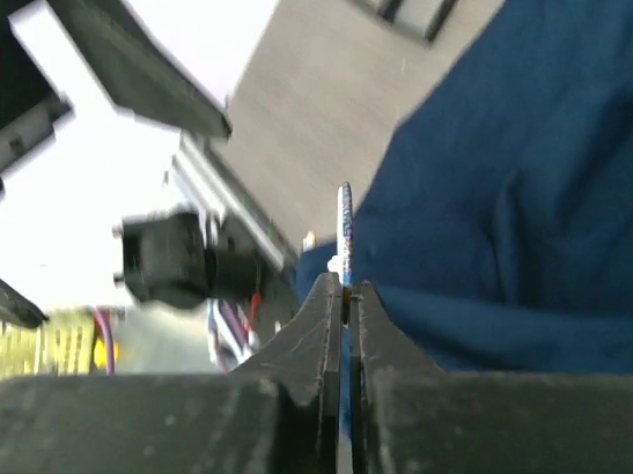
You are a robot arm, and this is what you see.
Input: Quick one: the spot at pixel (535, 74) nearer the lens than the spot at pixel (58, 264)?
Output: yes
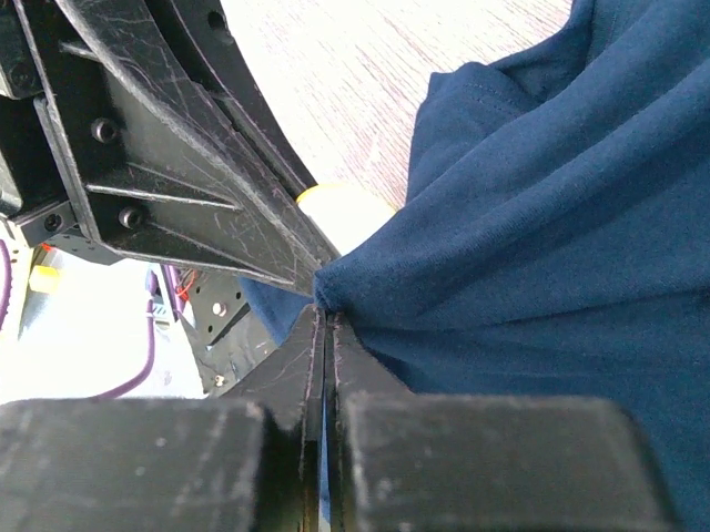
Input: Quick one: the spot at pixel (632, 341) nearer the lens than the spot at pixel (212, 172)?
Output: no
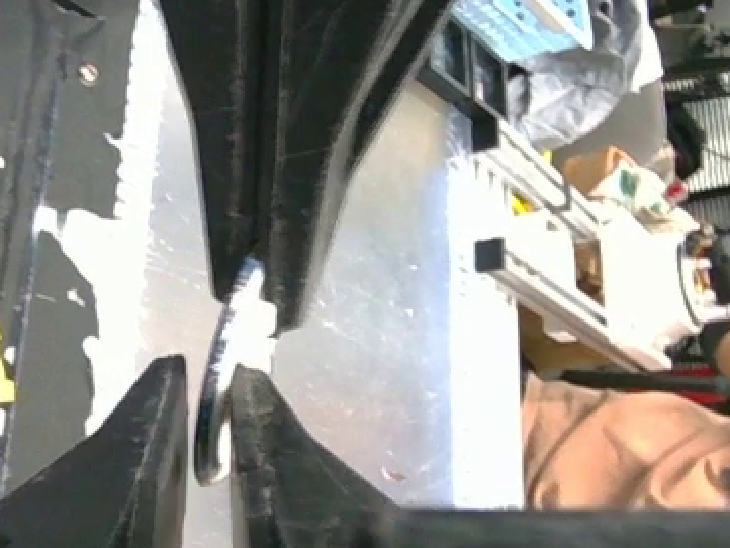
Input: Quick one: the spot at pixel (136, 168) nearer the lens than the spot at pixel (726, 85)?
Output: yes
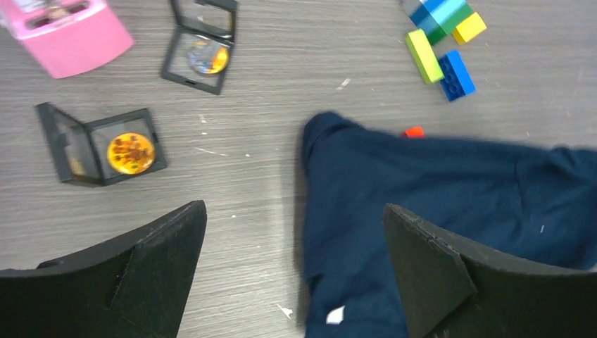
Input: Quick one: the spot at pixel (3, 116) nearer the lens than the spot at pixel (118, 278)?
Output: no
